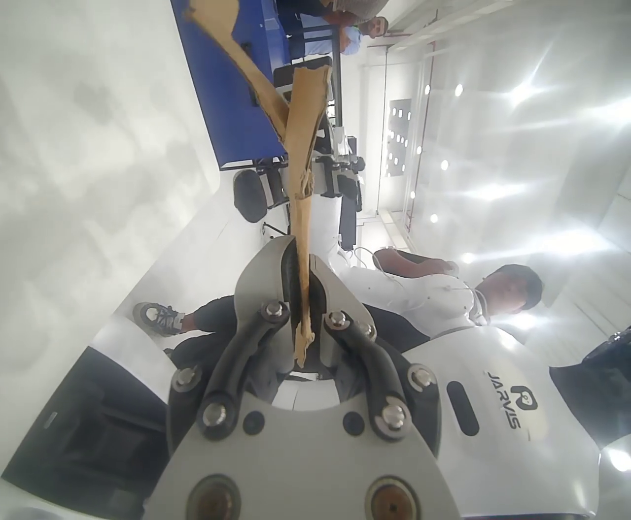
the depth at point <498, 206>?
about 4.340 metres
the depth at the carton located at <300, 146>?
about 0.103 metres
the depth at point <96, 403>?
about 0.591 metres
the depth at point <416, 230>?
about 6.960 metres
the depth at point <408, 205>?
about 7.128 metres
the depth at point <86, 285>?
about 0.238 metres
